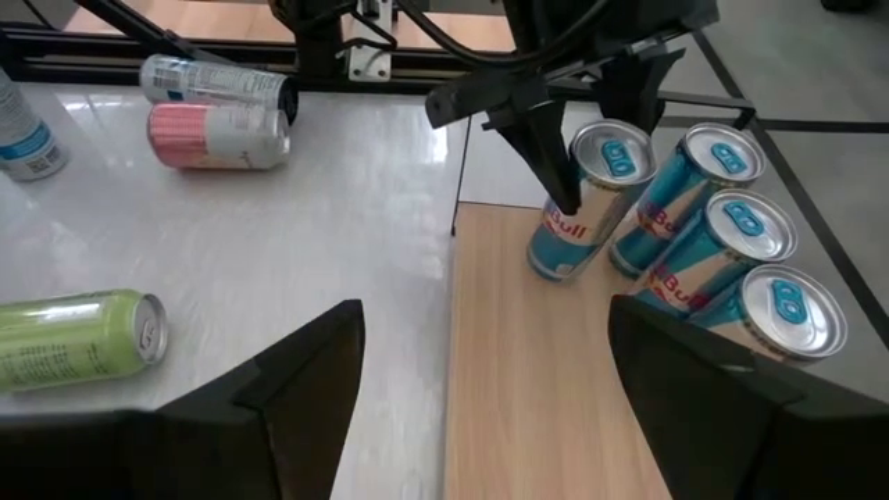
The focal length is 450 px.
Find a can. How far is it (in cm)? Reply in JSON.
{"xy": [85, 338], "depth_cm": 30.7}
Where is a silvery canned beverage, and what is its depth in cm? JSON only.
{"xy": [609, 150], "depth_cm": 27.9}
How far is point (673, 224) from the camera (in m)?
0.319
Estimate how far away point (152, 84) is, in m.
0.475
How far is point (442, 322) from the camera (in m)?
0.404
